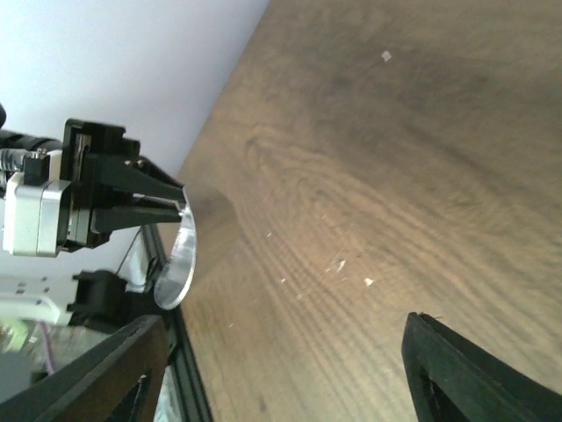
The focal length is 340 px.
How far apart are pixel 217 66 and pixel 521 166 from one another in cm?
63.7

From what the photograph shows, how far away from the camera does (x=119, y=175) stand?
25.1 cm

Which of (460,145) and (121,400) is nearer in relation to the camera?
(121,400)

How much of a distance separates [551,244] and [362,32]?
321mm

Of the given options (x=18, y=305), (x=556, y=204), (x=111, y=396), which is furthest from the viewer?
(x=18, y=305)

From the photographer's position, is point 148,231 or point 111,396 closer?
point 111,396

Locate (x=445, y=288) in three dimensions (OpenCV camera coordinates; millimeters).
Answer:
(125, 58, 256)

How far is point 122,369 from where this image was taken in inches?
2.84

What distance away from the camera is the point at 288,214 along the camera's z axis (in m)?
0.424

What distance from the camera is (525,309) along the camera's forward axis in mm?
215

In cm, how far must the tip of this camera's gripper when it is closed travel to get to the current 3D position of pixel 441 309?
20.3

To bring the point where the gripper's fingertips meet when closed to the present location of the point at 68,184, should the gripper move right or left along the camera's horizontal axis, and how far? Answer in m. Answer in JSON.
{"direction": "left", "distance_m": 0.136}

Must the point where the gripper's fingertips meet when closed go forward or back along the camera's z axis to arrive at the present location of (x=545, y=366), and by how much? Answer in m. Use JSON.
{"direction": "forward", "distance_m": 0.105}

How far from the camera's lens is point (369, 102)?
1.225ft

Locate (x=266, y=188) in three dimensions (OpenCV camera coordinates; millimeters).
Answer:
(-18, -31, 476)

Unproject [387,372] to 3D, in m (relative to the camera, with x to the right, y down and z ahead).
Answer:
(0.086, 0.128, 0.271)

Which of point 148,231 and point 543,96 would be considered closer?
point 543,96

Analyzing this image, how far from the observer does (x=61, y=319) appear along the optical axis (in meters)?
0.479

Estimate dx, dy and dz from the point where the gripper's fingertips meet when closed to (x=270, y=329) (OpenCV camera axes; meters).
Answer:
(-0.012, 0.100, 0.294)

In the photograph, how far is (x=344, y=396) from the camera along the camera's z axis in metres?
0.293

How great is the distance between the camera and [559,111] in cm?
23.3

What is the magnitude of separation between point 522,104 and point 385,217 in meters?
0.135

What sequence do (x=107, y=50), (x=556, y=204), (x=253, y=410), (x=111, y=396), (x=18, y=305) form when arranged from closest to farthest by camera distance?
(x=111, y=396)
(x=556, y=204)
(x=253, y=410)
(x=18, y=305)
(x=107, y=50)

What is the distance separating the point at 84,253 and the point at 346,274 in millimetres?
728

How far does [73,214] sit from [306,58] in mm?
381

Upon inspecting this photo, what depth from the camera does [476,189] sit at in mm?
260

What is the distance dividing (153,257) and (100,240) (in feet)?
1.543
